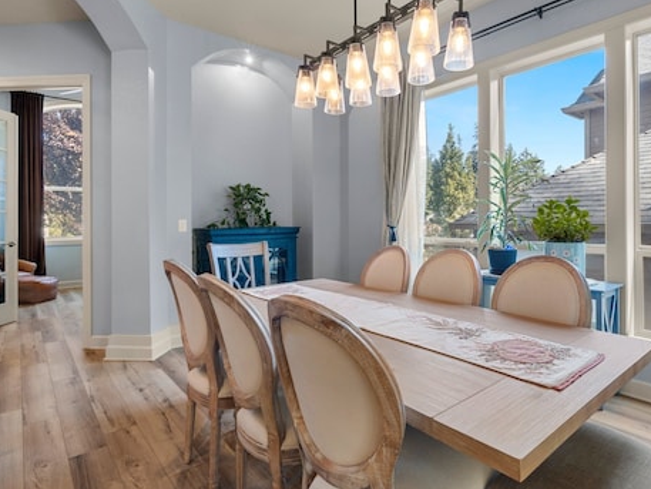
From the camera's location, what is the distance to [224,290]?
1.25 meters

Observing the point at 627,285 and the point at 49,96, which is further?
the point at 49,96

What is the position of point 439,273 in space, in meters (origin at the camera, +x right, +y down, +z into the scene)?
(0.62, 0.15, 2.10)

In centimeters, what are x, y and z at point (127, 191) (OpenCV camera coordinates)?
(-159, -43, 338)

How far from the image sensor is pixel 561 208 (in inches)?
94.0

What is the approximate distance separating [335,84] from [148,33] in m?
2.17

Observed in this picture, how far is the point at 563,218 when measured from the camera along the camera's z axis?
2366 millimetres

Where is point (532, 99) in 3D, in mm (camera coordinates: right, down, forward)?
(1582, -1109, 2885)

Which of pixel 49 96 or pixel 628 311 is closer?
pixel 628 311

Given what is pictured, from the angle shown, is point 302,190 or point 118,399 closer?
point 118,399

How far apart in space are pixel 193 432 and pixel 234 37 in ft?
11.1

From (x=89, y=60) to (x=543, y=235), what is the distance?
3.94 m

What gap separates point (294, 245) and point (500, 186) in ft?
7.77

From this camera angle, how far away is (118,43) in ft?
10.8

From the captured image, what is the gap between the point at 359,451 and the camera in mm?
872

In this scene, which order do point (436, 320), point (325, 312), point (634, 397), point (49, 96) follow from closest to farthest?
point (325, 312), point (436, 320), point (634, 397), point (49, 96)

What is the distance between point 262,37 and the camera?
378 cm

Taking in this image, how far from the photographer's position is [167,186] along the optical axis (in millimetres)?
3533

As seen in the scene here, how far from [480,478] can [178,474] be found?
1387 mm

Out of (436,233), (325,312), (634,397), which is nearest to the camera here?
(325,312)

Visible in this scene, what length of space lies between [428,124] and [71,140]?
20.9 ft

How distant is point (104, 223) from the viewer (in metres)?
3.64

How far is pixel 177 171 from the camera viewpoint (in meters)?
3.61
